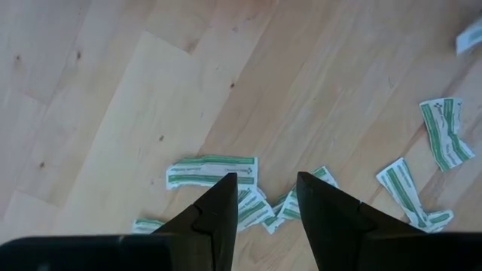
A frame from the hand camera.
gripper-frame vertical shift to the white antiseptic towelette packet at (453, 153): Down 46 mm.
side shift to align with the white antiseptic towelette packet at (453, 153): Right 210 mm.
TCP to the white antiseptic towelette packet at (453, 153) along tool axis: 137 mm.
